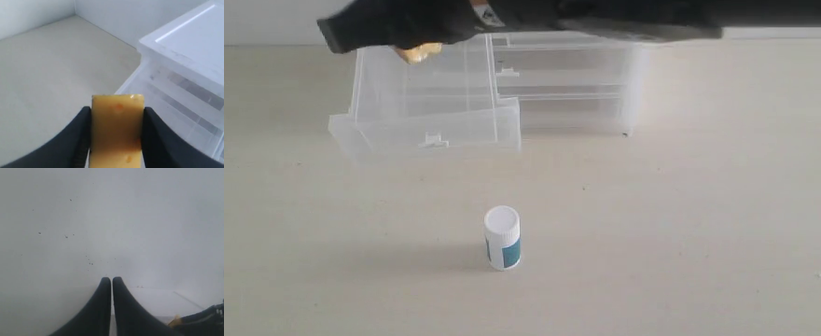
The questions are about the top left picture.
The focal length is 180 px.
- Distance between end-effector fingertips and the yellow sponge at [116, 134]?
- 1.2 centimeters
